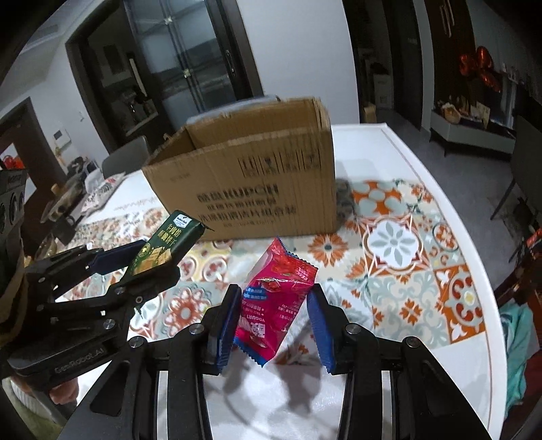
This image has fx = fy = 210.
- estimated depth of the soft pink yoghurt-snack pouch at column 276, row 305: 11.2 centimetres
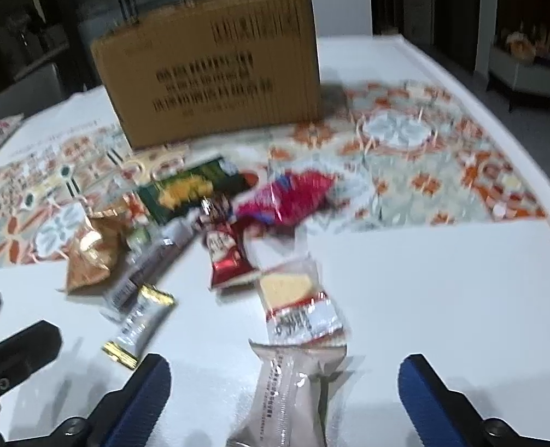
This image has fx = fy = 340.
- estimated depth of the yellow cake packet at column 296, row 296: 19.8 centimetres
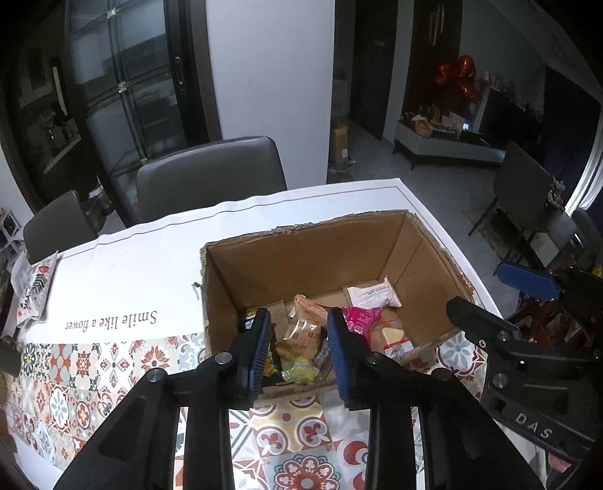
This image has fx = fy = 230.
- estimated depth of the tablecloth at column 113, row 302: 33.5 centimetres
